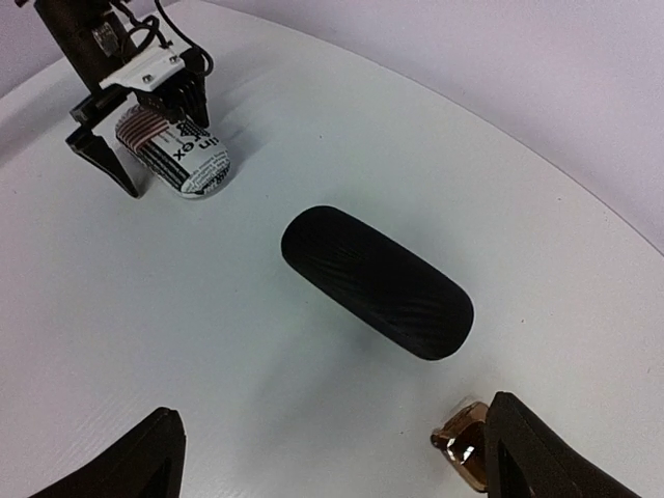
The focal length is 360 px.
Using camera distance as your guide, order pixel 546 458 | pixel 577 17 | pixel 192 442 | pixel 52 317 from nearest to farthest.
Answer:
1. pixel 546 458
2. pixel 192 442
3. pixel 52 317
4. pixel 577 17

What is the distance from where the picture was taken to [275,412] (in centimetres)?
22.9

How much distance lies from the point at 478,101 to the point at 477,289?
29.8 cm

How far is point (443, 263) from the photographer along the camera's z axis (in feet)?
0.999

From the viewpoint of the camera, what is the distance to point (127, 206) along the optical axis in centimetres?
30.4

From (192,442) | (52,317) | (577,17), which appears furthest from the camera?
(577,17)

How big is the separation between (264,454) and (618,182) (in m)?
0.531

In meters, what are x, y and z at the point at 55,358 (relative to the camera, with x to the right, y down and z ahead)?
(-0.218, 0.088, 0.223)

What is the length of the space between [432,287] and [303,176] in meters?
0.166

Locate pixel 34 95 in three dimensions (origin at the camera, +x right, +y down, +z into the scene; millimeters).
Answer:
(-455, -242, 395)

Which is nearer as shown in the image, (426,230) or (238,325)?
(238,325)

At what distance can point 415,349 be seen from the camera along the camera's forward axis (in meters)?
0.245

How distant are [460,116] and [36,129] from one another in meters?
0.573

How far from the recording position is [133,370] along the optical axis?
230 millimetres

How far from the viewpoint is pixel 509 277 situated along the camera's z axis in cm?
30.4

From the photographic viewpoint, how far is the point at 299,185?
335 mm

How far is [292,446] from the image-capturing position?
21.7 cm

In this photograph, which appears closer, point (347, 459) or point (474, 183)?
point (347, 459)

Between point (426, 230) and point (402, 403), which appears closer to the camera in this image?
point (402, 403)

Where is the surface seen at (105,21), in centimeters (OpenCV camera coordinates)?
(-17.8, -18.6, 21.0)

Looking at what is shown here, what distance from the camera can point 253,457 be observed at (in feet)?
0.691

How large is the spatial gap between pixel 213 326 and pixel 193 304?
2.5cm

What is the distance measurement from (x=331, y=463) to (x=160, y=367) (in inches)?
5.51
